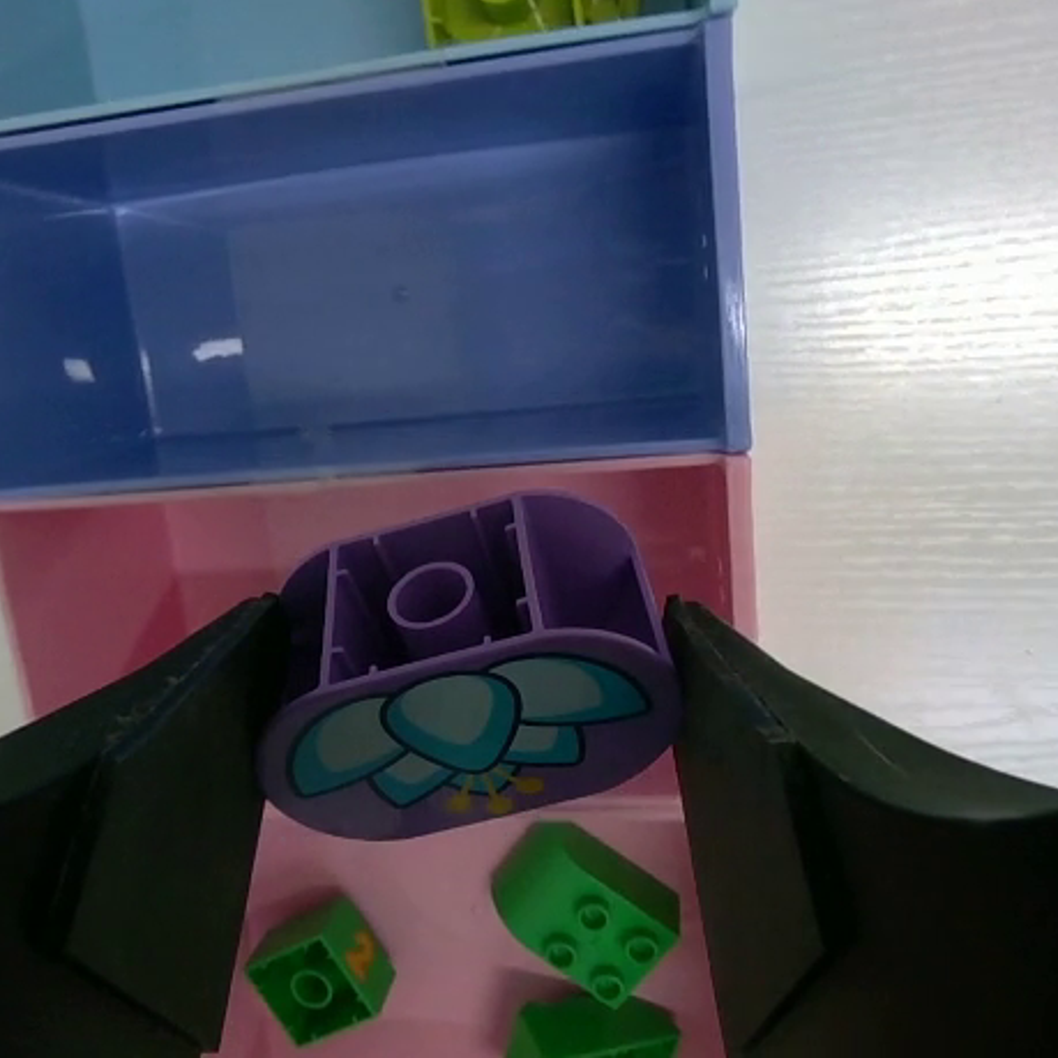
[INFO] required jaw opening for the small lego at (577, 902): 4.9 cm.
